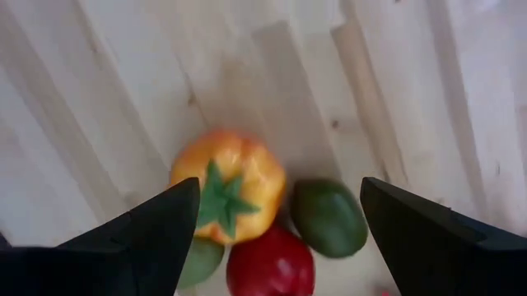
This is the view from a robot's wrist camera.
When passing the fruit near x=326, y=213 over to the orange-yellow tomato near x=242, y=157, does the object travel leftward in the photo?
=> Yes
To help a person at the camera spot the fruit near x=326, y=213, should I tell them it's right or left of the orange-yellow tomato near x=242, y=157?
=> Right
